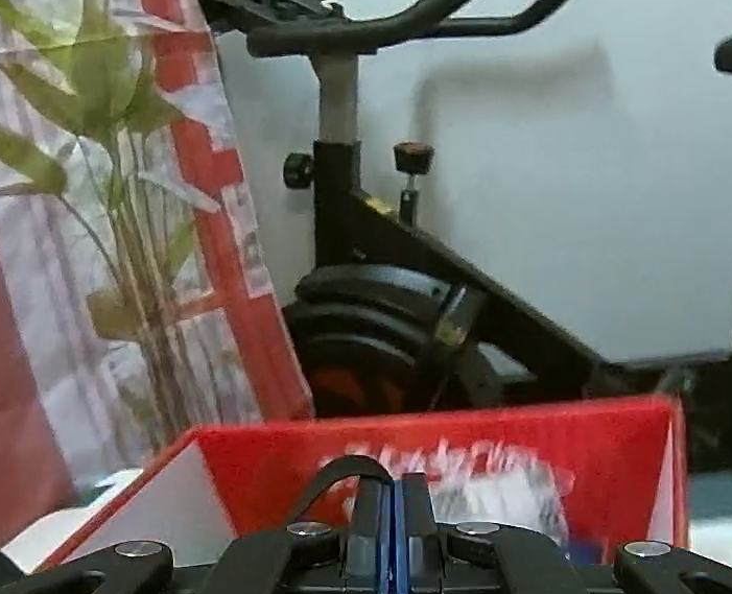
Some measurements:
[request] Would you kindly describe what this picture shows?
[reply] A black gripper is in front of an open red box, with a black exercise bike against a pale wall and a plant-patterned fabric hanging on the left.
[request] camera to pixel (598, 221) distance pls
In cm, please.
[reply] 120.1
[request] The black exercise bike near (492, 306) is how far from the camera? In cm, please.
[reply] 103.6
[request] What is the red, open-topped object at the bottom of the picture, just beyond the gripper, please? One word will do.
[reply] Box
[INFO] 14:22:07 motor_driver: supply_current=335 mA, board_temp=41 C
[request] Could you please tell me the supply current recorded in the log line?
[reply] The supply current recorded is 335 mA.
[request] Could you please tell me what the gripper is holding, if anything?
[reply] Nothing that can be seen
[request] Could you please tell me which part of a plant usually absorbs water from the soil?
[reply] The roots
